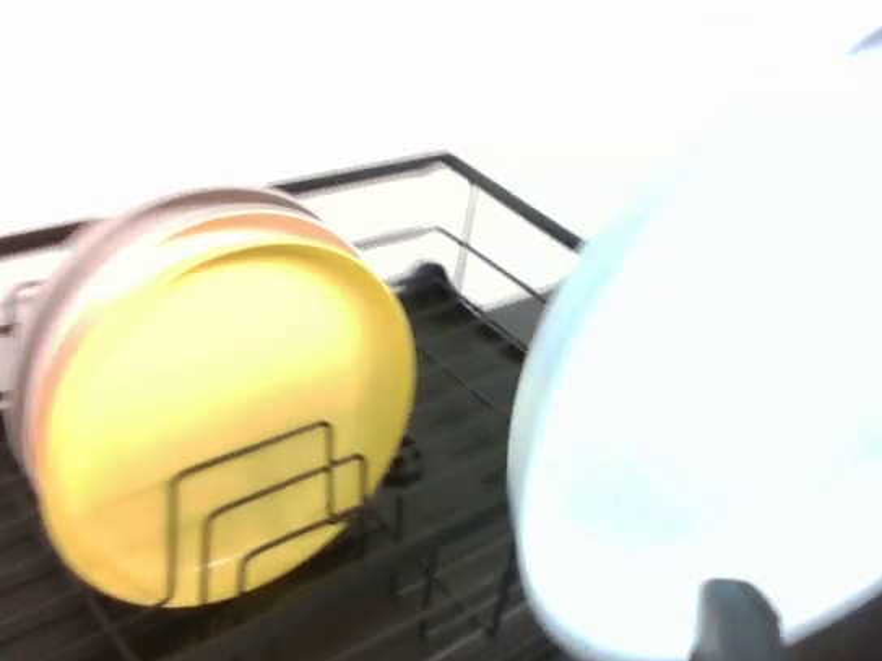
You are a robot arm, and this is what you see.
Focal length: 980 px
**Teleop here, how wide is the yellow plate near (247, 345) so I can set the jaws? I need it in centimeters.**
19.0 cm

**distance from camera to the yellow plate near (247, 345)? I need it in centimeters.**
47.8 cm

